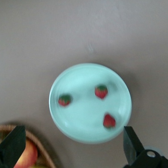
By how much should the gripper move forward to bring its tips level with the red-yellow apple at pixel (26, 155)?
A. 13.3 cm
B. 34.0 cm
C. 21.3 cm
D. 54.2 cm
C
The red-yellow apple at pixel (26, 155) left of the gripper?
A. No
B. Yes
B
